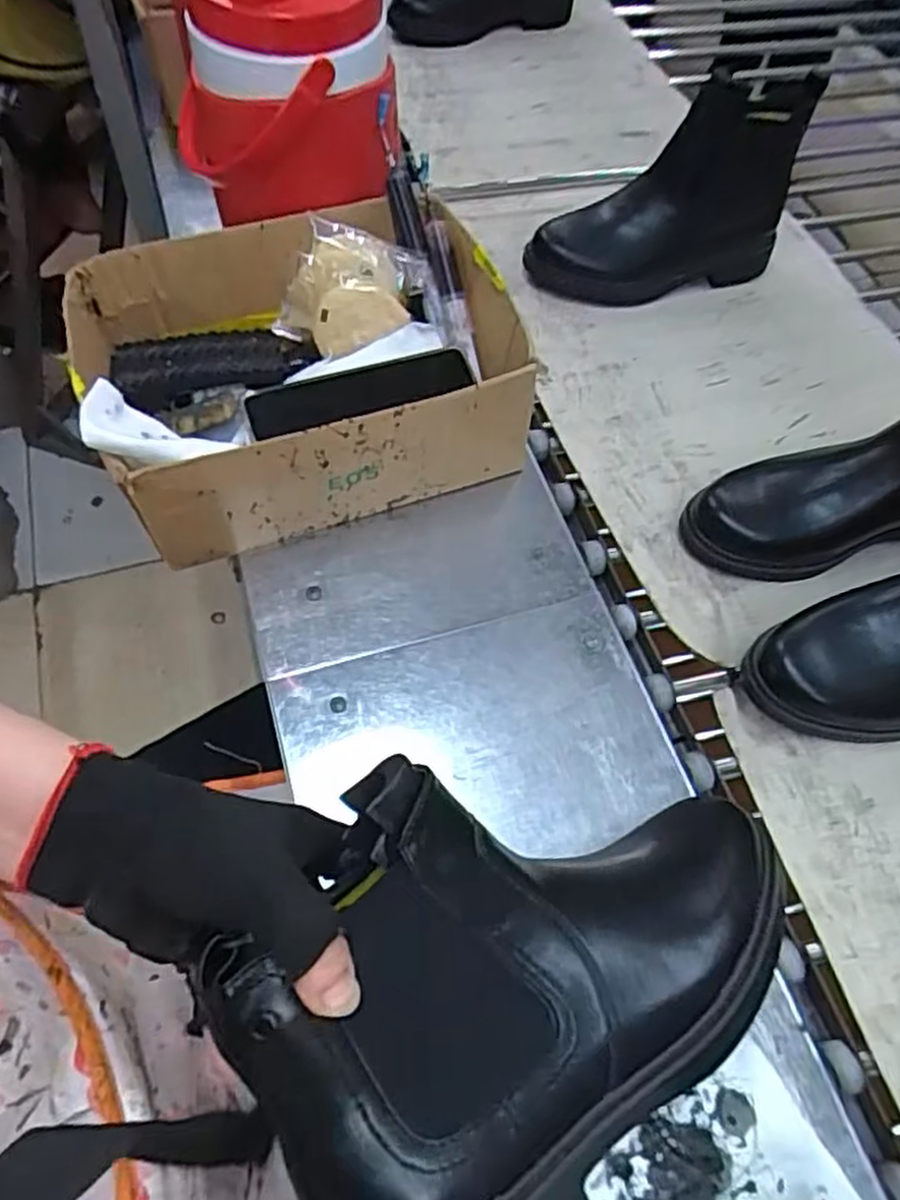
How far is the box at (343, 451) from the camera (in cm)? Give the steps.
Edge pixels: (104, 464), (528, 335)
Actual size ≈ 31.3 cm
Size in pixels = √((528 - 104)² + (464 - 335)²) = 443 px
Focal length ≈ 770 px
Distance = focal length · actual size / size in pixels = 770 · 31.3 / 443 = 54.4 cm
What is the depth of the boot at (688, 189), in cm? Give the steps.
Edge pixels: (569, 301), (825, 77)
Actual size ≈ 29.9 cm
Size in pixels = √((825 - 569)² + (301 - 77)²) = 340 px
Distance = focal length · actual size / size in pixels = 770 · 29.9 / 340 = 67.7 cm
